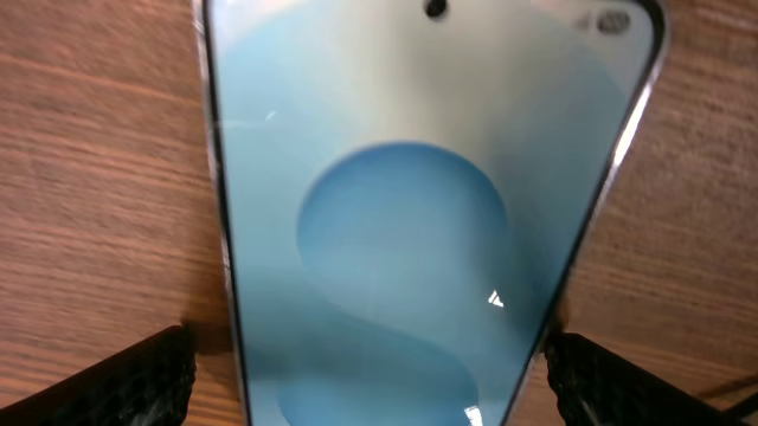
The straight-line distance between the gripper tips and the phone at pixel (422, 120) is 5.7 cm.
